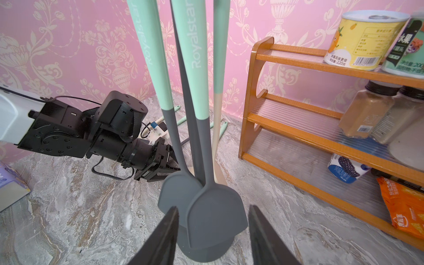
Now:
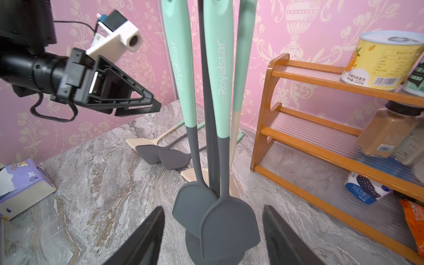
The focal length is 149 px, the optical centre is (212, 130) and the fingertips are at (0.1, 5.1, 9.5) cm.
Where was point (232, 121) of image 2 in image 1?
[214, 105]
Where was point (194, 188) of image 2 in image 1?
[179, 178]
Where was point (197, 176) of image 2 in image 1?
[180, 165]
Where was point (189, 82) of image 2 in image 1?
[159, 55]
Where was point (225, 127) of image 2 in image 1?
[204, 107]
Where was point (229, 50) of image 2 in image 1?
[200, 12]
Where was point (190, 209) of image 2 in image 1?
[176, 199]
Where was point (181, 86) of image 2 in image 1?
[150, 61]
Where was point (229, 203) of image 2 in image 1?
[215, 190]
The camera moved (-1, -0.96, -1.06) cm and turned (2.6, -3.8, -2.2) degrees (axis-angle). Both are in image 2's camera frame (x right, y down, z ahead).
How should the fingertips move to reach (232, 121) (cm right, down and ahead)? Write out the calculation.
In image 1: (214, 105)
Lens distortion: small
With the camera's turn undone = (214, 105) rotated by (-2.6, 3.8, 2.2) degrees = (225, 112)
Disparity in y = 112 − 121 = -9 px, too small to triangulate
Depth by eye ≈ 17.5 cm
Right of the camera ≈ 2.4 cm
Down from the camera ≈ -0.9 cm
From the fingertips = (right, down, depth) − fingertips = (2.4, -0.9, 17.5) − (0.1, 5.1, 9.5) = (2.3, -6.0, 8.0) cm
Between the fingers? no
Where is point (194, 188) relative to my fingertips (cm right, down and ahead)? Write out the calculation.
In image 1: (179, 178)
Lens distortion: small
With the camera's turn undone = (179, 178) rotated by (-2.6, 3.8, 2.2) degrees = (187, 184)
Disparity in x = 187 − 194 = -7 px, too small to triangulate
Depth by eye ≈ 24.2 cm
Right of the camera ≈ -2.9 cm
Down from the camera ≈ 8.9 cm
From the fingertips = (right, down, depth) − fingertips = (-2.9, 8.9, 24.2) − (0.1, 5.1, 9.5) = (-3.0, 3.8, 14.7) cm
Between the fingers? no
